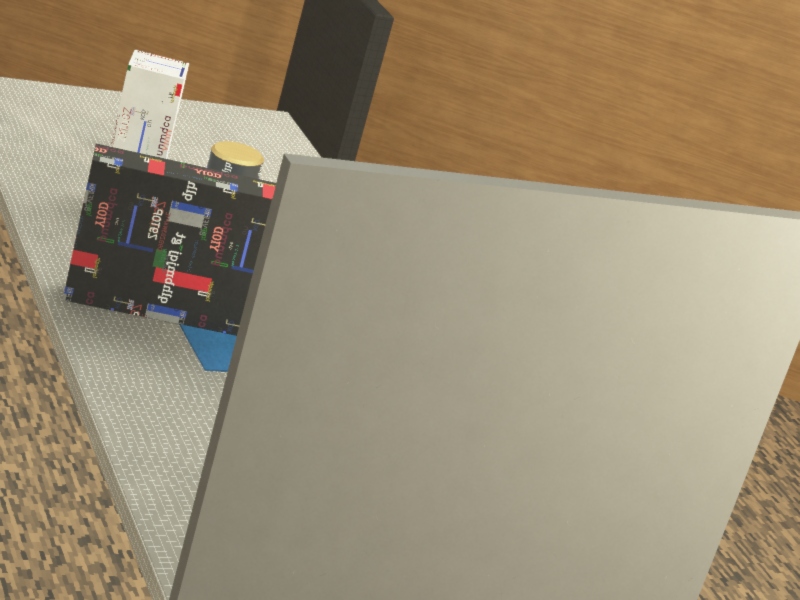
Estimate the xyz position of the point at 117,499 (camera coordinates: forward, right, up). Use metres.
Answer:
(1.994, -0.295, -0.208)

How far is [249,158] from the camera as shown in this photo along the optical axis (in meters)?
2.606

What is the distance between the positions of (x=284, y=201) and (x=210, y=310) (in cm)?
76.0

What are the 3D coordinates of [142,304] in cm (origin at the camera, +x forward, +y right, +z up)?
(233.5, -31.5, -0.5)

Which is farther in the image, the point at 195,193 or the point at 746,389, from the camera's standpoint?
the point at 195,193

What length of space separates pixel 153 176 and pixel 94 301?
181mm

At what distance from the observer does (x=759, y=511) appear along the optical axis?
14.362 ft

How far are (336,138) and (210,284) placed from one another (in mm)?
1996

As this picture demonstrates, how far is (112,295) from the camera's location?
2.327 m

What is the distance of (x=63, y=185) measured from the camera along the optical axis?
2644 mm

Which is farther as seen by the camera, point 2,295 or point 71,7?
point 71,7

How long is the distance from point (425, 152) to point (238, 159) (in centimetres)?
242.0

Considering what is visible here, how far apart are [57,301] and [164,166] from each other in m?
0.213

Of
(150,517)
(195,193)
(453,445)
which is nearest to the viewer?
(453,445)

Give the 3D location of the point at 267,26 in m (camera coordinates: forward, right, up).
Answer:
(4.964, -0.344, 0.710)

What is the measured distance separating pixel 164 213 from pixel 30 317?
6.826 feet

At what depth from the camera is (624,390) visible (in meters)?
1.834

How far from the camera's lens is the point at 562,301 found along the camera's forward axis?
1.756 m

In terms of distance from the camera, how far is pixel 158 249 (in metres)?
2.305

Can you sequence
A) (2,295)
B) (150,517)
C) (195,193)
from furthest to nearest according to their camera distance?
(2,295), (195,193), (150,517)

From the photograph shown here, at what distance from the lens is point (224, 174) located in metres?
2.317

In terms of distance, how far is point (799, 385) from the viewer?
497.8cm

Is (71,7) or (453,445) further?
(71,7)
